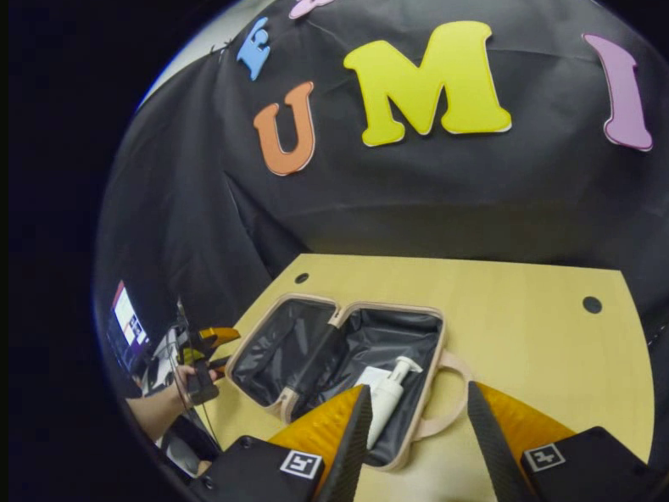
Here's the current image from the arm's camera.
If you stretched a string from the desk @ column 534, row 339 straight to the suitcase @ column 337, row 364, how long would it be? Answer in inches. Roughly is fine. 16 inches
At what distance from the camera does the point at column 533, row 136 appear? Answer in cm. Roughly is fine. 47 centimeters
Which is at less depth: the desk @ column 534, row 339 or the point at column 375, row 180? the desk @ column 534, row 339
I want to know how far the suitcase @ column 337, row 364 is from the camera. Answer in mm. 512 millimeters
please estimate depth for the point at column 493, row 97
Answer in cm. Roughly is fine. 47 centimeters
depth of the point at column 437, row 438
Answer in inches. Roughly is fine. 13 inches
